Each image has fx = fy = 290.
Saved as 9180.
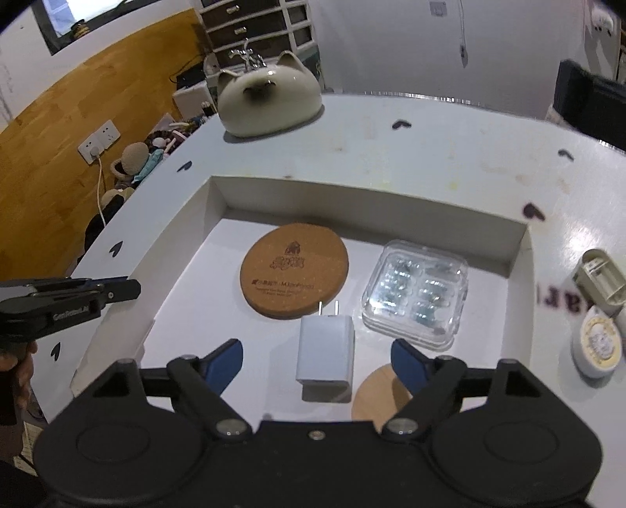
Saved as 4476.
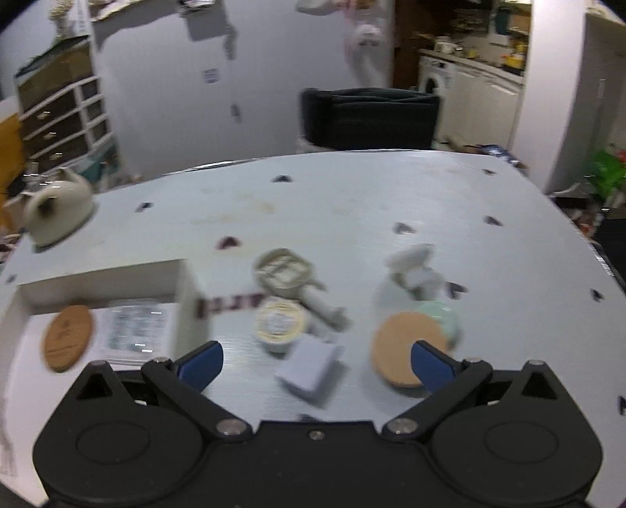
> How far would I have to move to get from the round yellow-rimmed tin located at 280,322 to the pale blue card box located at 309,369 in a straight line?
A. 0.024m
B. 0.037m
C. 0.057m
C.
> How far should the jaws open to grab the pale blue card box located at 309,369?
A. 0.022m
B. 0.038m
B.
